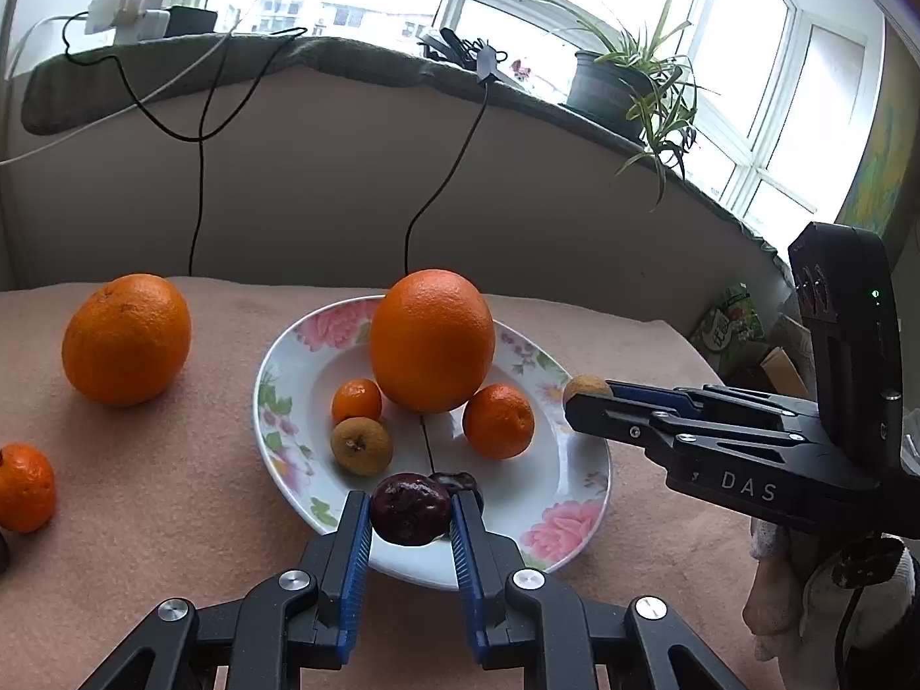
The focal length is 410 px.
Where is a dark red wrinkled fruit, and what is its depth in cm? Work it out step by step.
Location: (410, 509)
Opposite edges: (370, 509), (451, 509)
Size in the image = 451 - 370 = 81 px
Real size ≈ 2.3 cm
Distance = focal length * real size / size in the image = 410 * 2.3 / 81 = 11.6 cm
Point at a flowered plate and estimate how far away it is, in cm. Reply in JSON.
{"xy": [578, 489], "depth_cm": 18.0}
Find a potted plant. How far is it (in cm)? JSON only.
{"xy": [611, 84], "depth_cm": 37.6}
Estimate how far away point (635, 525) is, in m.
0.202
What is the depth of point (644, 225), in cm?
49.1
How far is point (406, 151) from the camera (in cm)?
35.0
